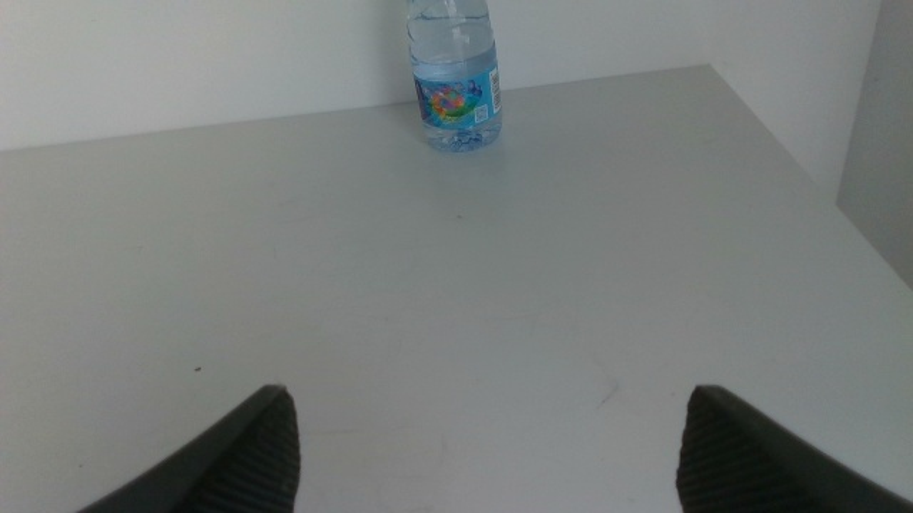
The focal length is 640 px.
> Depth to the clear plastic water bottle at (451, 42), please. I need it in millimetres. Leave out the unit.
471
